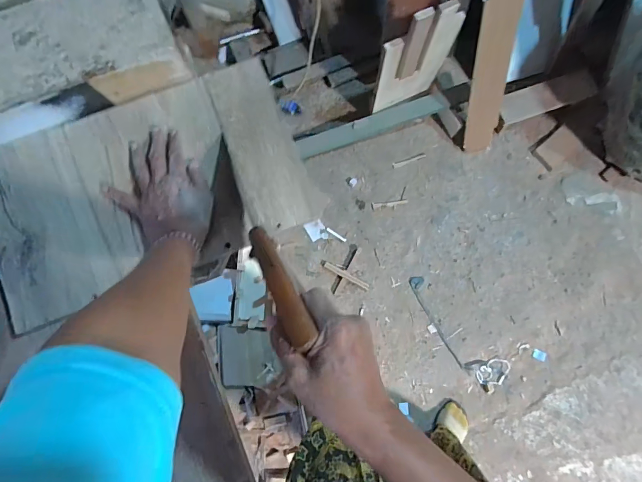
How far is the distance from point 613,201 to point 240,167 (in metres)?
1.33

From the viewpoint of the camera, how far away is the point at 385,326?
116.6 cm

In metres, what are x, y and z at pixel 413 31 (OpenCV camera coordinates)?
(0.226, -0.504, 0.911)

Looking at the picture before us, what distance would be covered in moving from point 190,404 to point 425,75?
1.09 m

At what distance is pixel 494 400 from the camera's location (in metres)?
1.09

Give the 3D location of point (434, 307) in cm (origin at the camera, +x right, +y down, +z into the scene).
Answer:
(36.7, 21.4, 116.3)

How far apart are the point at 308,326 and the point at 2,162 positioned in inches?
17.89

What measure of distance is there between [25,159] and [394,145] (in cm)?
105.0

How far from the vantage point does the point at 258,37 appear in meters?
1.30

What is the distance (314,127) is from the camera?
1.33 m

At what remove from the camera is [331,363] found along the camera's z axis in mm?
248

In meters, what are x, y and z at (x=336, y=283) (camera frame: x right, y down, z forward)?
(0.054, 0.139, 1.193)

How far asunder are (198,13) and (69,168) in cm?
92.2

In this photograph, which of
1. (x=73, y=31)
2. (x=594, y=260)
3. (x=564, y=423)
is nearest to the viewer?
(x=73, y=31)

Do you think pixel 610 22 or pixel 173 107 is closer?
pixel 173 107

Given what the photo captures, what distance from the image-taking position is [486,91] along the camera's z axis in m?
1.08

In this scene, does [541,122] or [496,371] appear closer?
[496,371]

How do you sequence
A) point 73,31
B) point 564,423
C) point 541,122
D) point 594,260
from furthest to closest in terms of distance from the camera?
point 541,122, point 594,260, point 564,423, point 73,31

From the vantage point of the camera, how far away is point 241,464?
412mm

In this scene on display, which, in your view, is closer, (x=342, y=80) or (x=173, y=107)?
(x=173, y=107)

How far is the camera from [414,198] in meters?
1.24

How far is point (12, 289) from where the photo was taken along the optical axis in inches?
17.49

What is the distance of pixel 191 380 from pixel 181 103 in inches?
13.15
